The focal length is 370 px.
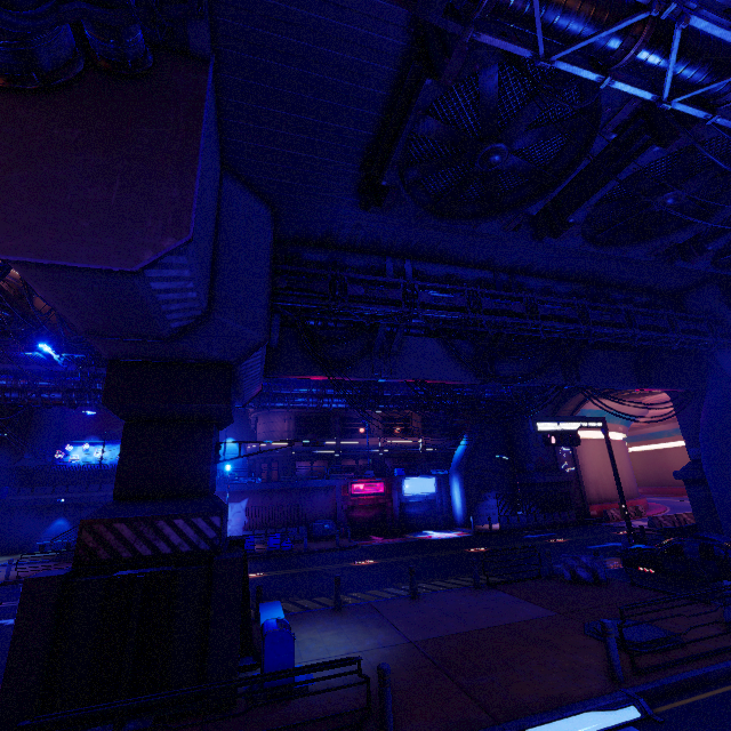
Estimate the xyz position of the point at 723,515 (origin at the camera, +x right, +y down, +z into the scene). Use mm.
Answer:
(17619, 7390, 17984)

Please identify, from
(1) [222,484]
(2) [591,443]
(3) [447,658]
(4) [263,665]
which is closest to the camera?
(4) [263,665]

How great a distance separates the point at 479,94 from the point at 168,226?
6862 millimetres

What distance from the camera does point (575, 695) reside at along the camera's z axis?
280 inches

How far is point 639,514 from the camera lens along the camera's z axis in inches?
1382

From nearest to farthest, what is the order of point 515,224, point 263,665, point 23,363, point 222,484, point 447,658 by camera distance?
point 263,665
point 447,658
point 515,224
point 23,363
point 222,484

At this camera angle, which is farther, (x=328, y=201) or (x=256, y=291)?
(x=328, y=201)

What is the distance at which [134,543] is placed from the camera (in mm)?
8195

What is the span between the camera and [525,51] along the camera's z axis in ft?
17.7

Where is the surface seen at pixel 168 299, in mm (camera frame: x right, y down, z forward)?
(-3778, -1259, 7008)

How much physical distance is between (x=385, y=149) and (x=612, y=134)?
5.24 meters

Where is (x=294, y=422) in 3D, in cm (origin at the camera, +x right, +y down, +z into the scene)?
(-773, 612, 3959)

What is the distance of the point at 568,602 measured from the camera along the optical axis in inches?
483

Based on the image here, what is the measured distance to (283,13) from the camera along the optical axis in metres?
6.96

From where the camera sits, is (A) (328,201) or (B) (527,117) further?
(A) (328,201)

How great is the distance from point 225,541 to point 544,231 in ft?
45.4

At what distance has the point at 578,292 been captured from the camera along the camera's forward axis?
57.4 feet

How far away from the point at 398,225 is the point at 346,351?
17.5 feet

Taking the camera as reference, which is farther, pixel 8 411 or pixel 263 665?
pixel 8 411

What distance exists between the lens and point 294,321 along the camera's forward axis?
1520cm

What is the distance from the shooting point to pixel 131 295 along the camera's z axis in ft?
20.8

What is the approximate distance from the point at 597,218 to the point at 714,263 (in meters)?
6.77

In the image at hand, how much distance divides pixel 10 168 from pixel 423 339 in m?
13.8
